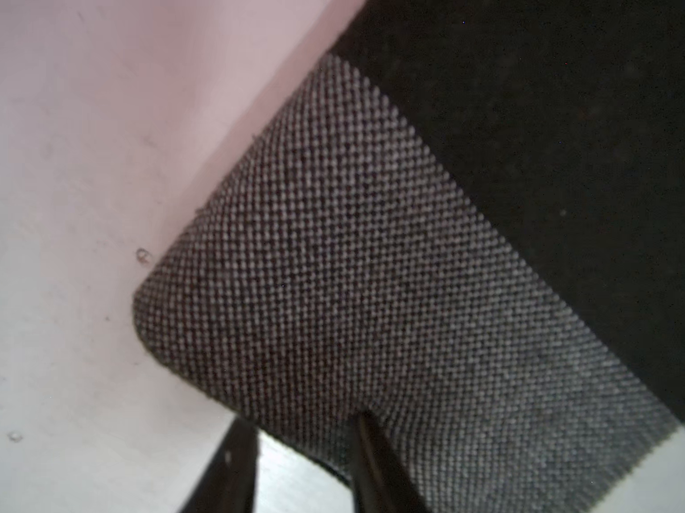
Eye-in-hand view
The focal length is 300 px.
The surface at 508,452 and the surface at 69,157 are 0.150 meters apart.
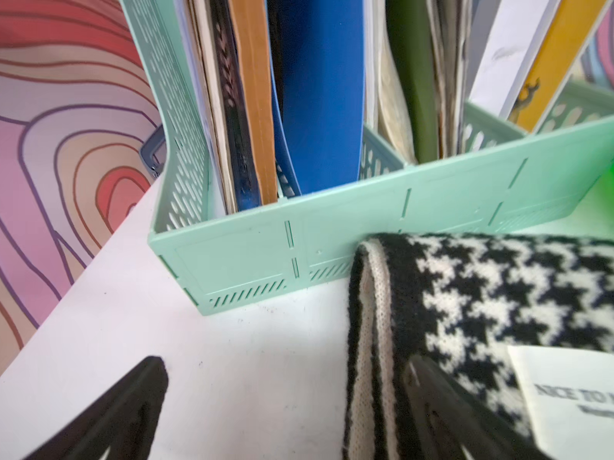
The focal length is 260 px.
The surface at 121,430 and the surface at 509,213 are 0.269 meters apart.
